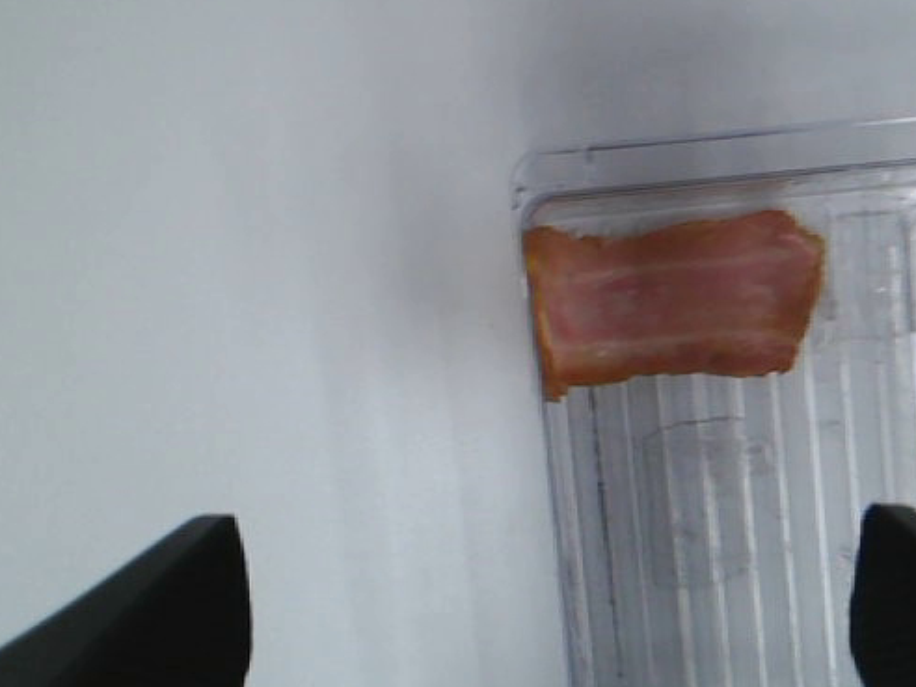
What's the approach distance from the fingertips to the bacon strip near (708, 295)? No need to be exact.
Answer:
0.16 m
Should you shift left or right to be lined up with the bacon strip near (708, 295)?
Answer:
Right
